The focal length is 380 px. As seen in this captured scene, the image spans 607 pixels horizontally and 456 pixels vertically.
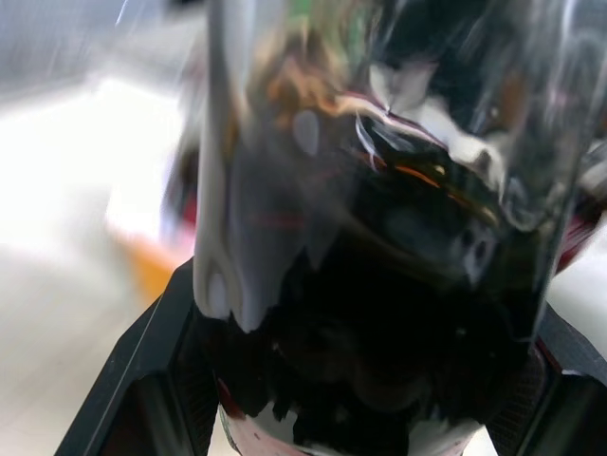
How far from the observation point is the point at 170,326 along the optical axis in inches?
2.62

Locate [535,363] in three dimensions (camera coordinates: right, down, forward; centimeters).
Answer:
(4.0, 2.3, 6.4)

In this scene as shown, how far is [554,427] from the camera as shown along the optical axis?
0.203 ft

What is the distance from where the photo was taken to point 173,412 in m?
0.062

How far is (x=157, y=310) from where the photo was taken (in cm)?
7.0

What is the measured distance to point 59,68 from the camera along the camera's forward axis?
1.458 feet

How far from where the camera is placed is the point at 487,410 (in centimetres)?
6.1

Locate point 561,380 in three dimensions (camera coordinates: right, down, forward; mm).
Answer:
(42, 24, 60)

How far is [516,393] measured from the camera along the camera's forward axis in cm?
6.5

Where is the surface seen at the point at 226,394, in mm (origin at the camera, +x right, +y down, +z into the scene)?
(-13, 27, 61)

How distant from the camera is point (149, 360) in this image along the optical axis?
0.200 feet

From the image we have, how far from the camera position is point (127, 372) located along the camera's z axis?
0.196ft

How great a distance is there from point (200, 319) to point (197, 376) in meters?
0.010
